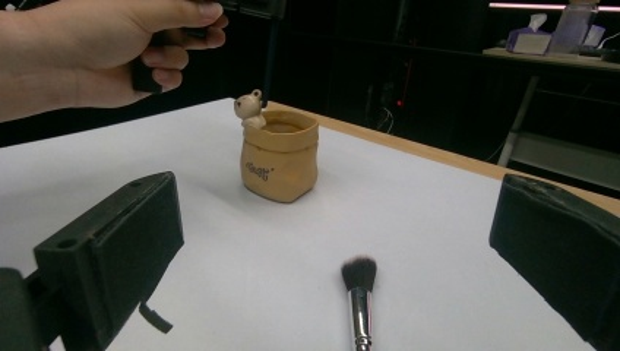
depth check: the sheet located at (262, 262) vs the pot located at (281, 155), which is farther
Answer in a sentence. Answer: Seen from the camera, of the sheet located at (262, 262) and the pot located at (281, 155) the further one is the pot.
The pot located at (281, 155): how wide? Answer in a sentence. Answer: A grasp on the pot located at (281, 155) requires a jaw opening of about 3.0 inches.
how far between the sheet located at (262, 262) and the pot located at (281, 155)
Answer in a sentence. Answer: The distance separating the sheet located at (262, 262) and the pot located at (281, 155) is roughly 4.0 inches.
